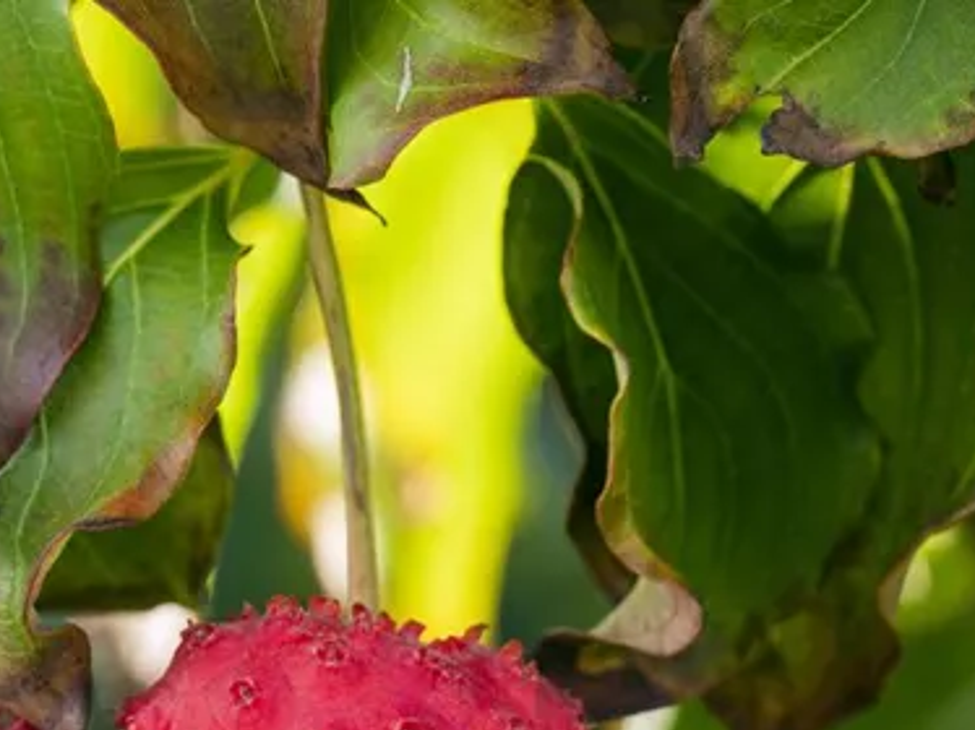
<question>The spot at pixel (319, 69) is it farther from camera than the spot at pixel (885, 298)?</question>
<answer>no</answer>
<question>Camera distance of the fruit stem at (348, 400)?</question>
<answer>about 0.189 metres</answer>
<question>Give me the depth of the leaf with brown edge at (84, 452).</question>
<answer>about 0.177 metres</answer>
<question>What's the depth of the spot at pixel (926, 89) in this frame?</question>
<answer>about 0.168 metres</answer>
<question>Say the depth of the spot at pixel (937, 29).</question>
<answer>about 0.169 metres</answer>
